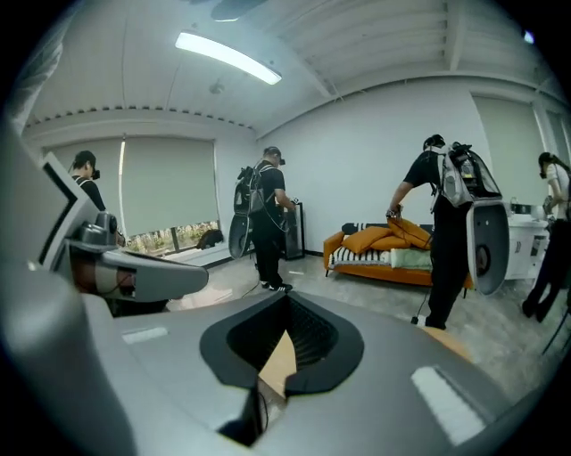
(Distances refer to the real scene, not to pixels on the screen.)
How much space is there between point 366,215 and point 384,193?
0.395 metres

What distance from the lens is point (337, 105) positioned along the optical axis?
165.2 cm

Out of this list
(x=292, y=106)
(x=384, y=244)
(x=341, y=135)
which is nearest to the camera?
(x=384, y=244)

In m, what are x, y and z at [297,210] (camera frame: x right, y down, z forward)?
(0.134, -0.244, 2.328)

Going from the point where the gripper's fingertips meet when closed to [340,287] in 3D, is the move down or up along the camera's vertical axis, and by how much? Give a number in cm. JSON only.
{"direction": "down", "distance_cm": 67.5}

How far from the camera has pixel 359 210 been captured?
6.004 feet

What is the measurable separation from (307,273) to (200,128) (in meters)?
3.159

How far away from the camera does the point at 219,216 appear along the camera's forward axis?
250.4 cm

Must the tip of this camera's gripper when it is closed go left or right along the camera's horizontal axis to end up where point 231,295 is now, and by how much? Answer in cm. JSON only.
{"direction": "left", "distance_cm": 68.5}

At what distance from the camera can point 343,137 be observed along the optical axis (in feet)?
5.751

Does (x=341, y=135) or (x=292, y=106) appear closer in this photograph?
(x=341, y=135)

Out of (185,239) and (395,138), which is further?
(185,239)

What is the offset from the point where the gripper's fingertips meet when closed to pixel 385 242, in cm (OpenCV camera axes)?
(96.5, 12.8, 106.9)

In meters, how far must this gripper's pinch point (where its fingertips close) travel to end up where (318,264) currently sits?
2.153

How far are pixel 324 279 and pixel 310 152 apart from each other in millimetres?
2012

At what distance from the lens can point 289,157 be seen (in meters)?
2.428

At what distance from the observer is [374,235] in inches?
53.30

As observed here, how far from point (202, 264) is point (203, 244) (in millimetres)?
369

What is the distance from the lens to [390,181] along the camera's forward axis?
1.485m

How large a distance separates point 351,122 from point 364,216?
4.668 ft

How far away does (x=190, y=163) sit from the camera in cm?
201.7

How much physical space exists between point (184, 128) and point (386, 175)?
11.007 feet

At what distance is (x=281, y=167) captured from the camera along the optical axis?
259.4cm

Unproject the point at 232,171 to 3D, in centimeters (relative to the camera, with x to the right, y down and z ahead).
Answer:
(-118.9, -110.5, 256.3)

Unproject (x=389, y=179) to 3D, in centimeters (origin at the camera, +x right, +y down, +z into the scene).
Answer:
(130.8, -59.5, 148.8)

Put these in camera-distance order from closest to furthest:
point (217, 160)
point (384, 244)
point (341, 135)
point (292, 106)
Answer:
point (384, 244) → point (341, 135) → point (292, 106) → point (217, 160)

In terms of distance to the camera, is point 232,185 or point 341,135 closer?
point 341,135
